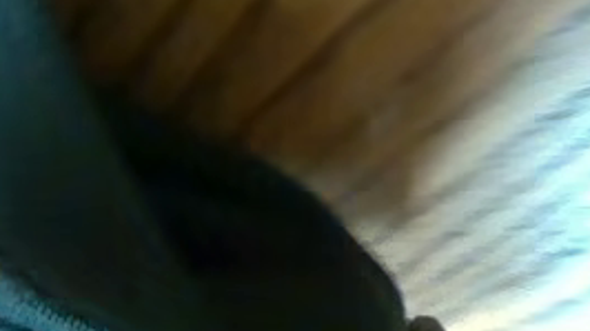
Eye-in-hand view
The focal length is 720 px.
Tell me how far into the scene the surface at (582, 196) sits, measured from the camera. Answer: I'd estimate 0.097 m.
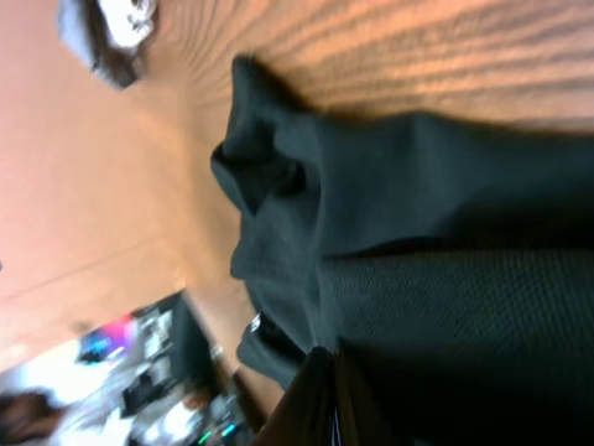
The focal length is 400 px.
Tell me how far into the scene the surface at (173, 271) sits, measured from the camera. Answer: I'd estimate 0.951 m.
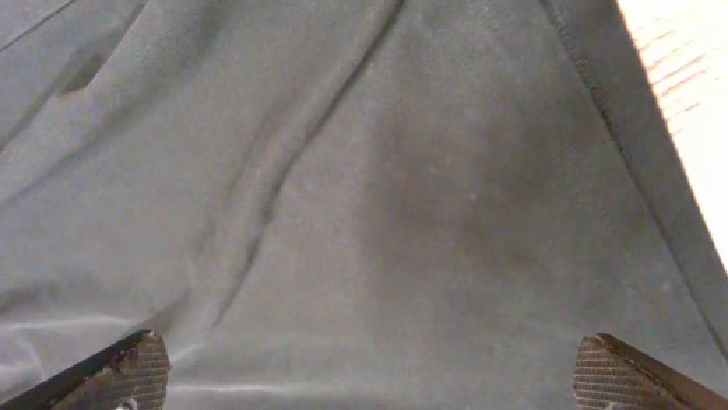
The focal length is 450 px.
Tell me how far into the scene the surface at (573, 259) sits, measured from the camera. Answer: I'd estimate 0.176 m.
